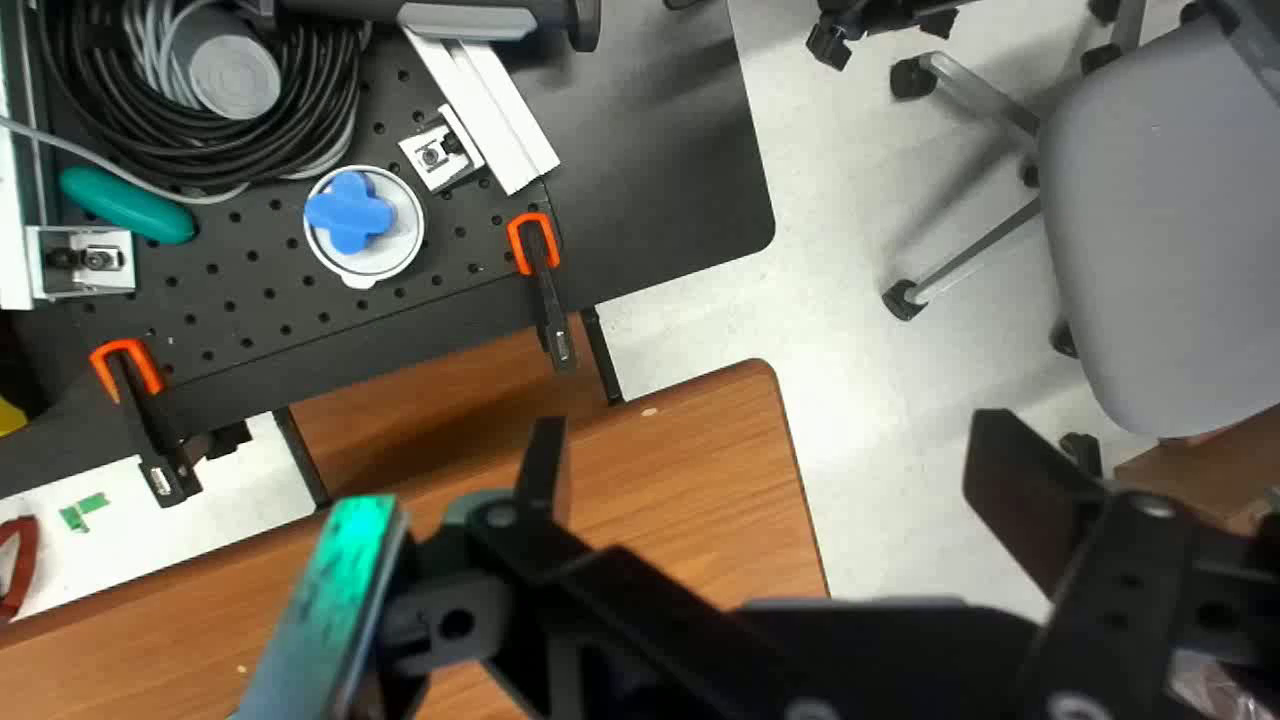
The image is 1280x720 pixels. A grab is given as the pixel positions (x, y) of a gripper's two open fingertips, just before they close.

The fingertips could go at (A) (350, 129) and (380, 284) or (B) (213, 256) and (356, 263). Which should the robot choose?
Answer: A

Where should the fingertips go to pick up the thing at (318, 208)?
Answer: [[299, 256], [424, 191]]

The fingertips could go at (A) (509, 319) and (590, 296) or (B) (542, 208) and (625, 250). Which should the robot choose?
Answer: A

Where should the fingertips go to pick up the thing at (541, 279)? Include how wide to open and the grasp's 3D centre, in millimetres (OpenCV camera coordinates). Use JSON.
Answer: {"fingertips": [[521, 298], [568, 285]], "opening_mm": 33, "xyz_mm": [-67, -49, 504]}

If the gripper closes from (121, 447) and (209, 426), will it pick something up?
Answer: Yes

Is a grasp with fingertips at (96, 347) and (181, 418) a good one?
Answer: No

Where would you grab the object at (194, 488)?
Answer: [[93, 418], [222, 432]]

